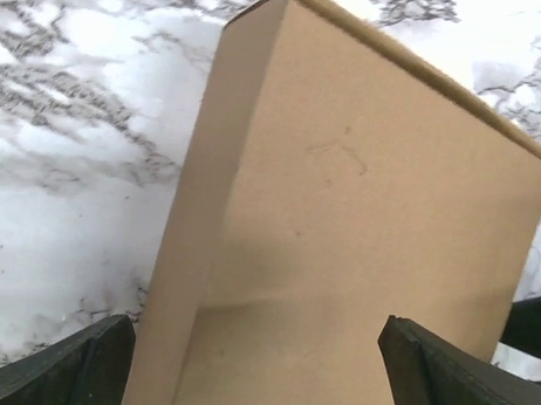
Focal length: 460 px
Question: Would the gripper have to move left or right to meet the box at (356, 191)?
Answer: Right.

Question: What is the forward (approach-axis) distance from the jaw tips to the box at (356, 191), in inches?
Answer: 2.3 in.

